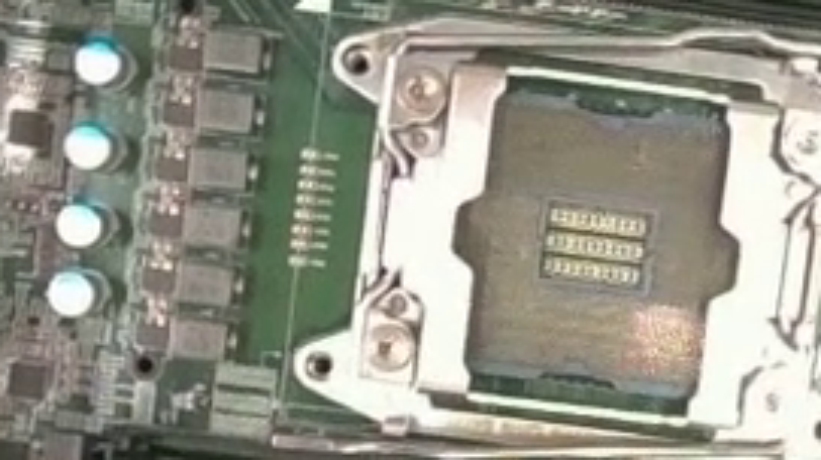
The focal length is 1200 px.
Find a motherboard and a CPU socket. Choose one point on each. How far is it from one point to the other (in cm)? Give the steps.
Motherboard: at (471, 207), depth ≈ 21.6 cm
CPU socket: at (598, 243), depth ≈ 21.7 cm
Gap in the image plane ≈ 2.4 cm
Depth gap = 21.7 - 21.6 = 0.1 cm
Distance = √(gap in the image plane² + depth gap²) = √(2.4² + 0.1²) = 2.4 cm
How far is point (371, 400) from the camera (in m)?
0.220
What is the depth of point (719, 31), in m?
0.214
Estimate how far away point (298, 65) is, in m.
0.218
